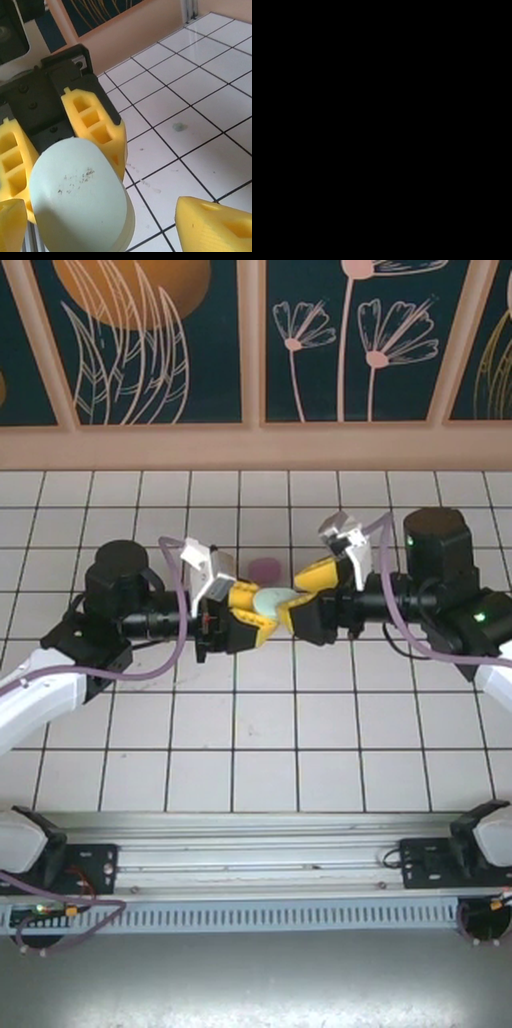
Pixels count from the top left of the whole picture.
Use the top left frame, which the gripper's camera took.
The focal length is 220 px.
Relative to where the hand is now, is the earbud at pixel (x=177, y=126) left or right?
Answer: right
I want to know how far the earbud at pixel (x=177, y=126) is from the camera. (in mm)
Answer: 473
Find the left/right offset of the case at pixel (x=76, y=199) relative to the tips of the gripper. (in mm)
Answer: 10 to the left
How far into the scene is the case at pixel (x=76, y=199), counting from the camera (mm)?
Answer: 89
